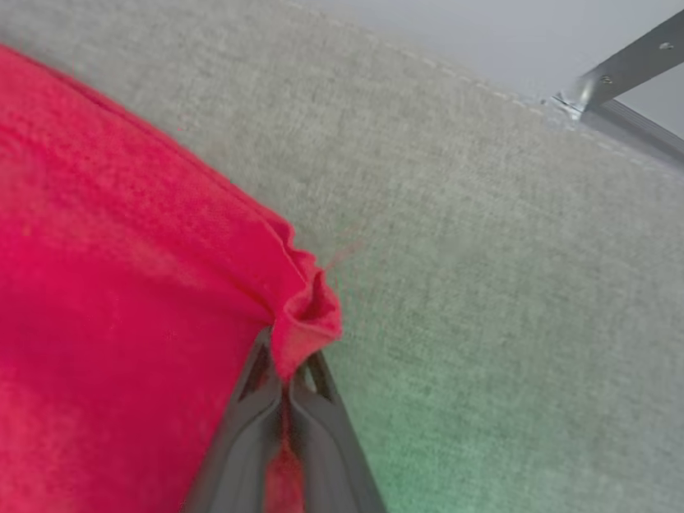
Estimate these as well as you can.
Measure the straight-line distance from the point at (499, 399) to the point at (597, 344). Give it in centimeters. 4.3 cm.
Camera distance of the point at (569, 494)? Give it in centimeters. 13.2 cm.
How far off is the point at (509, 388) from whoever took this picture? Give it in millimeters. 137 mm.
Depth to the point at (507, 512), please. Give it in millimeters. 126 mm.
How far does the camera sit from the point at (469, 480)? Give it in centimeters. 12.5 cm.
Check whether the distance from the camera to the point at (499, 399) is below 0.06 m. No.
